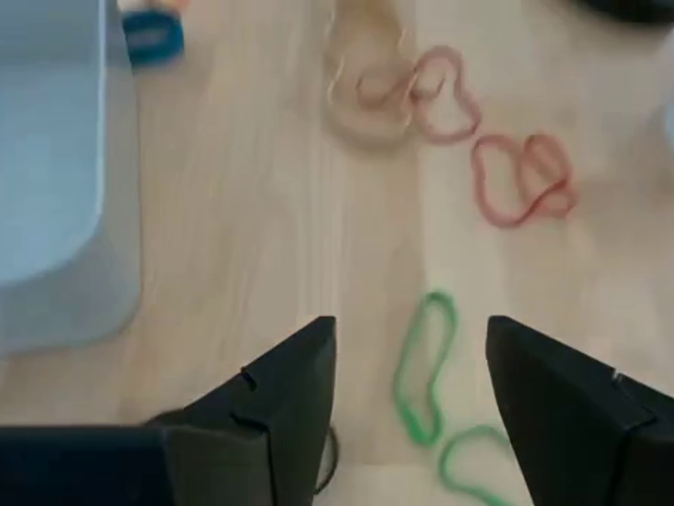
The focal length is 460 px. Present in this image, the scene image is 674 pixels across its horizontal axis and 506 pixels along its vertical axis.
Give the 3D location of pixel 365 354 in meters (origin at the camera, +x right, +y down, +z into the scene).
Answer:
(0.015, 0.051, 0.225)

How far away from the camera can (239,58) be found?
1.020ft

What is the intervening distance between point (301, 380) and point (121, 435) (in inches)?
1.56

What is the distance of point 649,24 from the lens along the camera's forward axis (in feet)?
1.27

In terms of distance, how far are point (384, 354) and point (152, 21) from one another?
25.8 centimetres

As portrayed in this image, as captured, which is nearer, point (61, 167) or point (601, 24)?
point (61, 167)

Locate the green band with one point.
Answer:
[423,368]

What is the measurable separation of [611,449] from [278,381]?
0.05m

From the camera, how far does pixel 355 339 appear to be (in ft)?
0.75

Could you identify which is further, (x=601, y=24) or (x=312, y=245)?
(x=601, y=24)

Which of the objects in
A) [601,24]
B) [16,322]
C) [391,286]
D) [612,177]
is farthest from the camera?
[601,24]

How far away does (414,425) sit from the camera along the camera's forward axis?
21.1 centimetres

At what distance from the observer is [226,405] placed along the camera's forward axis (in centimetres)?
6.5

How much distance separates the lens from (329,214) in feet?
0.86

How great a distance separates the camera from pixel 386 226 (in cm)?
26.2

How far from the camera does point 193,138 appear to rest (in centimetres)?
27.5

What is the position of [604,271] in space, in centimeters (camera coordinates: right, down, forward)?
(16.2, 1.1, 26.3)

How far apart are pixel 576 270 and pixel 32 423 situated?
0.932 feet
